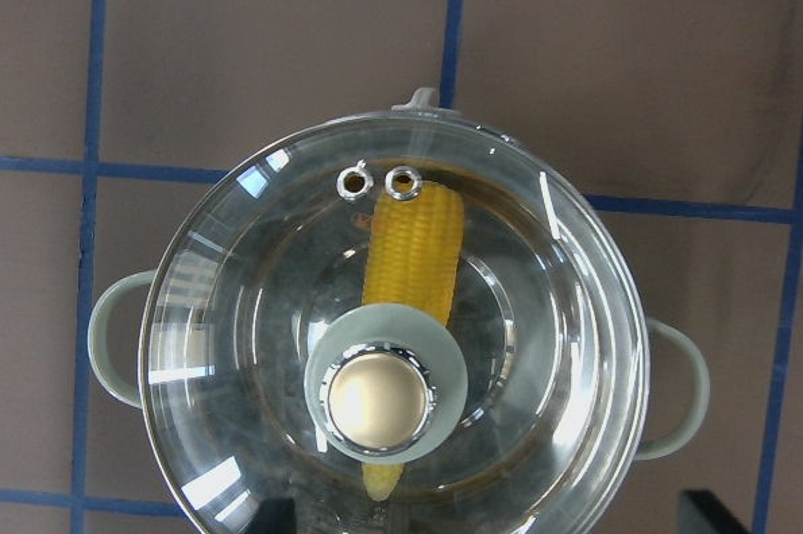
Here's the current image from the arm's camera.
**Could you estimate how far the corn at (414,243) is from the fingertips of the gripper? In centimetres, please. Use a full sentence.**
Measured at the fingertips, my distance to the corn at (414,243) is 19.0cm.

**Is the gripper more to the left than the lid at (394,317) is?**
no

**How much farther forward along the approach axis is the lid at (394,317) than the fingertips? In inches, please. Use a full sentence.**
In the pointing direction, the distance still to close between the jaws and the lid at (394,317) is 4.1in.

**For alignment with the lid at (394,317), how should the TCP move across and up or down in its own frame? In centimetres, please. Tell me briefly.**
Move the gripper 2.9cm left and 3.2cm up.

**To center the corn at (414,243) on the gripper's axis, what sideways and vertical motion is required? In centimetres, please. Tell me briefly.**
The gripper should go 2.3cm left and 6.0cm up.

